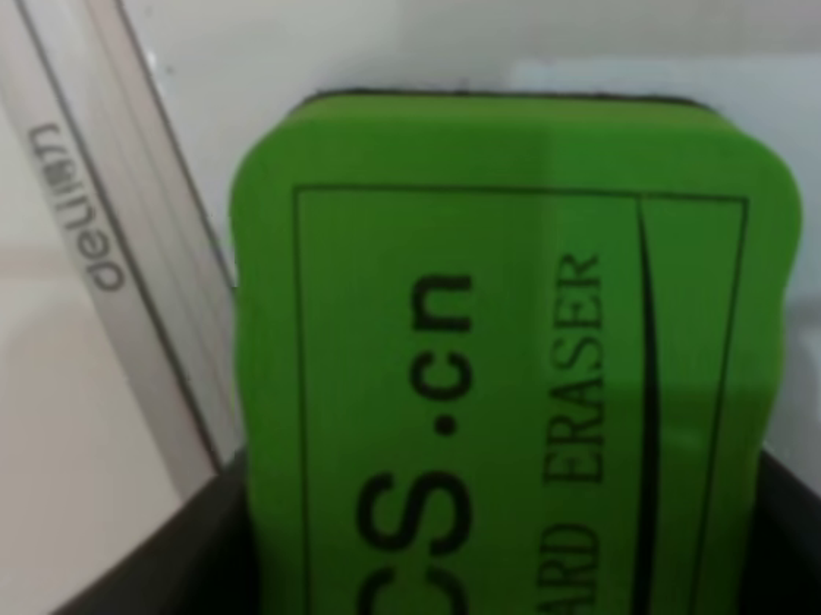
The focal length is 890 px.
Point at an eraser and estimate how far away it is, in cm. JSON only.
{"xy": [512, 353], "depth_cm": 8.6}
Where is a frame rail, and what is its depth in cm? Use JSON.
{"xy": [118, 248], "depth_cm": 10.8}
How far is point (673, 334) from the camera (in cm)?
8.6
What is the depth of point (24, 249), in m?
0.108
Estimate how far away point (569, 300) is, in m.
0.085
